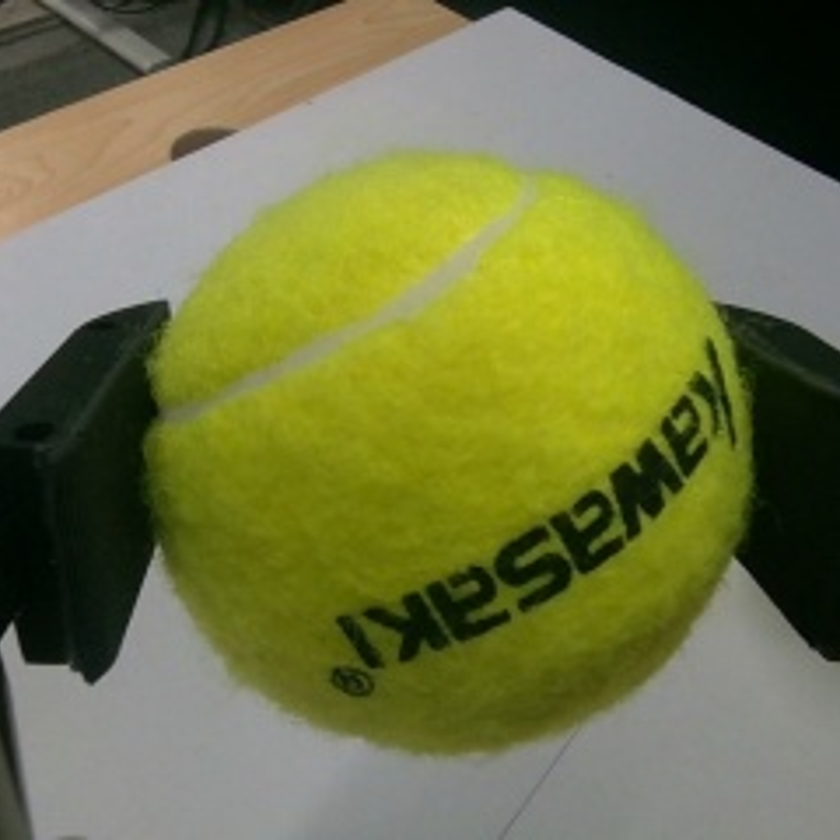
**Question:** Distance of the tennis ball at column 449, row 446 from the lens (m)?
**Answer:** ~0.073 metres.

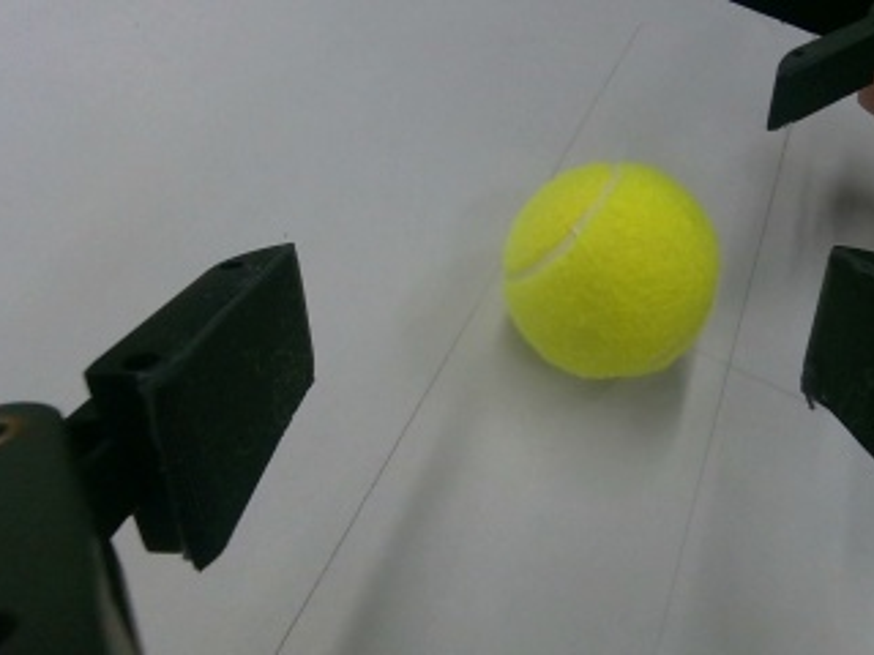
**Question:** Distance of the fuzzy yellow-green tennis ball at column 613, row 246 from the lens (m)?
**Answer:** ~0.157 metres.

